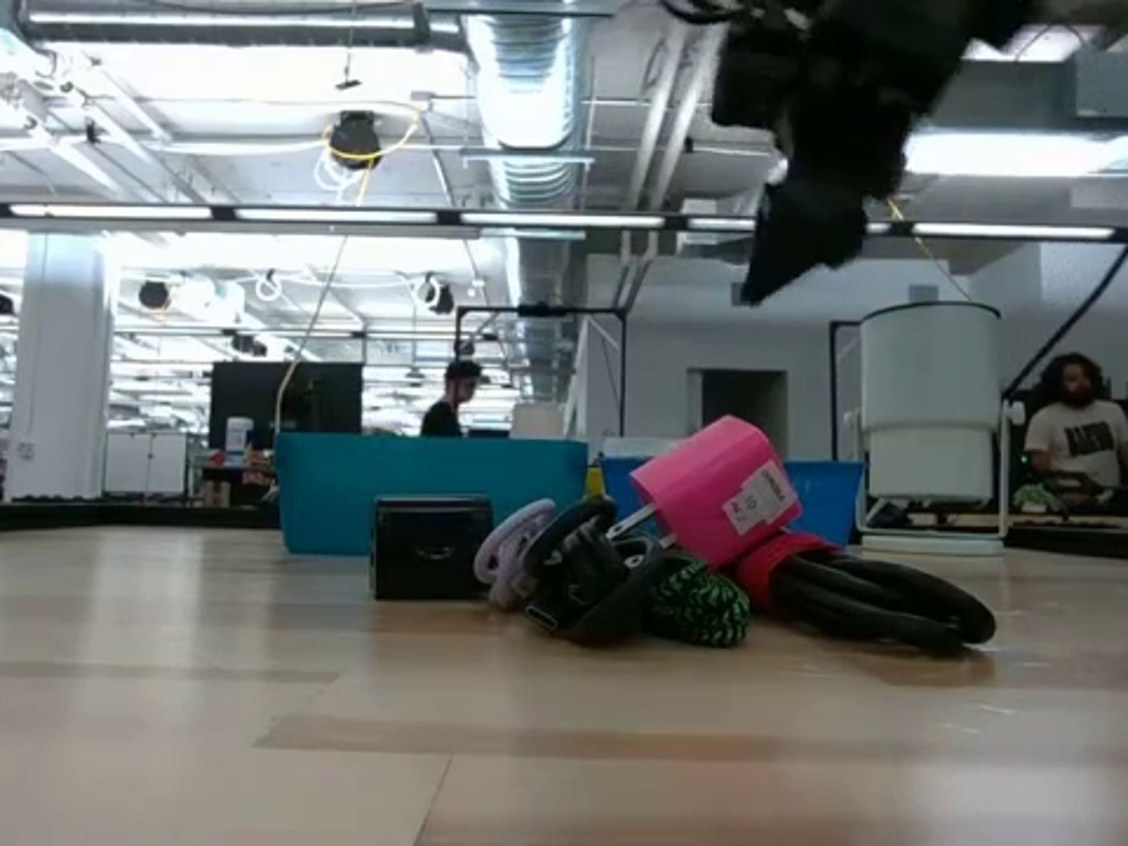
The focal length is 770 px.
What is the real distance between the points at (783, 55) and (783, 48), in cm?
0.5
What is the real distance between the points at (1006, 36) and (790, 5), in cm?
13.8
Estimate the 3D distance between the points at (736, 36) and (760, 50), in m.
0.014
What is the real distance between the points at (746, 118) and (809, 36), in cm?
10.3
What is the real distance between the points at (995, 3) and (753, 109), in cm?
13.0
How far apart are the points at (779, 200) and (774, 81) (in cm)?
7.7
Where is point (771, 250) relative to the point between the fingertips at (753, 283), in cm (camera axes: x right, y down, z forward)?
0.3, -1.2, -2.1
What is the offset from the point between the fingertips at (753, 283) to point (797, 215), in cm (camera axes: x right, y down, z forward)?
1.5, -2.8, -2.4
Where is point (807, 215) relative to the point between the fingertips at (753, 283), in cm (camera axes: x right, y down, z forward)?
1.9, -2.8, -2.5
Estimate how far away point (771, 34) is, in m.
0.373
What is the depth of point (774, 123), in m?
0.426
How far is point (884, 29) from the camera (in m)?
0.308
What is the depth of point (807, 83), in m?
0.381
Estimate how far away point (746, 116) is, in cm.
42.6
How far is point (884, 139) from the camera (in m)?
0.340
